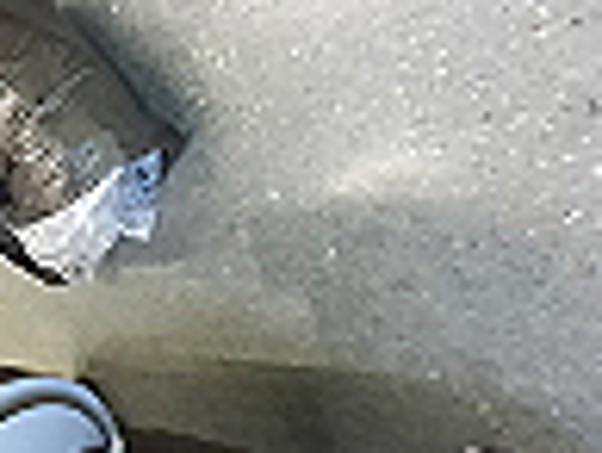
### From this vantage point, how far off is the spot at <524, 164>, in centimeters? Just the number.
37.6

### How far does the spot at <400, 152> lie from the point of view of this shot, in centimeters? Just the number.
41.5

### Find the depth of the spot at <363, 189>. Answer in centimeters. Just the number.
43.7

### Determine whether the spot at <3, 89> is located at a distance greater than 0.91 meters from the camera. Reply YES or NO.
NO

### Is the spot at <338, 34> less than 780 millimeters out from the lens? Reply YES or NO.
YES

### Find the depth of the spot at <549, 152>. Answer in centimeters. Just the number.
36.7

